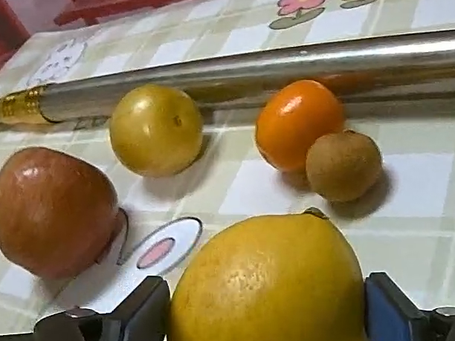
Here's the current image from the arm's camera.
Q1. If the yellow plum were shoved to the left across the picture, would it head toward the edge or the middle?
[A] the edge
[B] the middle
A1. A

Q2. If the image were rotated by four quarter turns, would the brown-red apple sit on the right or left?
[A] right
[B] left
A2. B

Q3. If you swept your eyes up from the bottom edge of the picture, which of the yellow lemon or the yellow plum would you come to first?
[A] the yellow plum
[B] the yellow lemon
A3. B

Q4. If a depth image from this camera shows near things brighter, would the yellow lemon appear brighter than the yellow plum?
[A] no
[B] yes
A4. B

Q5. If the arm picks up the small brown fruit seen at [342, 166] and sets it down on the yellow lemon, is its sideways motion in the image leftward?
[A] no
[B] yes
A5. B

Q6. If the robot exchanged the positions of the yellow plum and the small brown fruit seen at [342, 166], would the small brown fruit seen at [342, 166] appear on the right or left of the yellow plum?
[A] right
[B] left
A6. B

